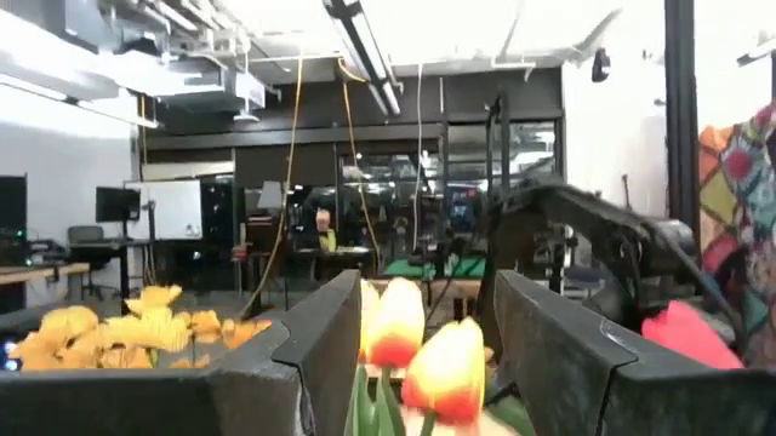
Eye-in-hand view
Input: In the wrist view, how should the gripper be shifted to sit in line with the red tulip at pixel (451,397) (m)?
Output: Just 0.013 m right and 0.061 m down.
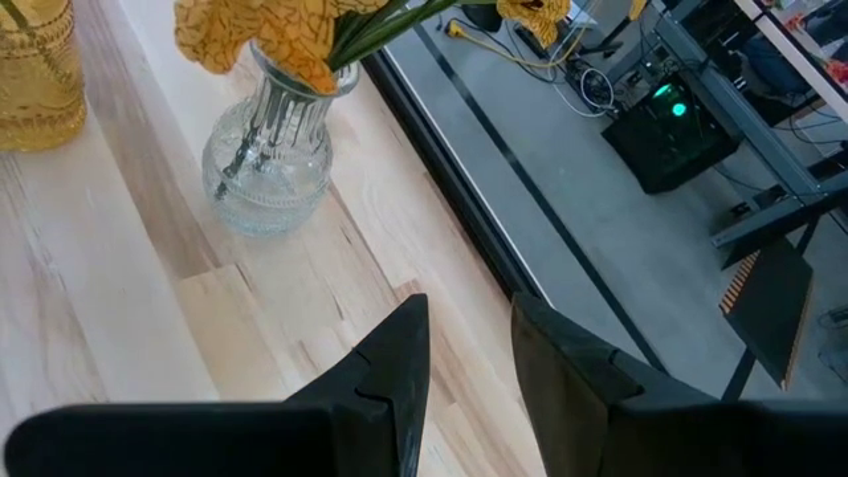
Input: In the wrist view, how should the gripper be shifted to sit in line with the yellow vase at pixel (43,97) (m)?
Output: Just 0.195 m left and 0.049 m up.
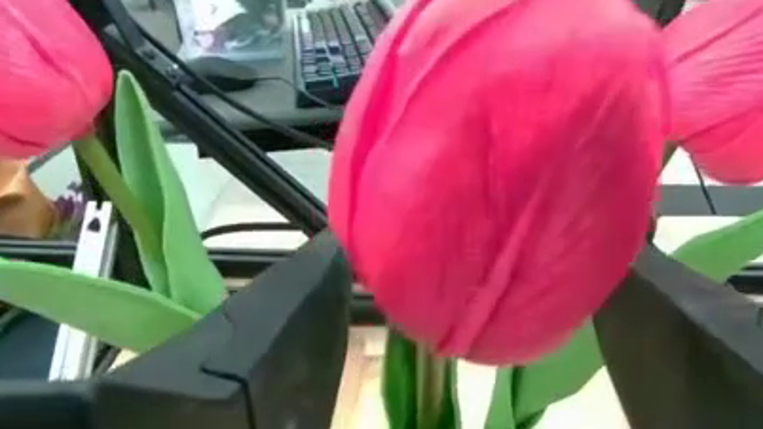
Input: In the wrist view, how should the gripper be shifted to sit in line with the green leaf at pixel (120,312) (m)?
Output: Just 0.070 m left and 0.019 m down.
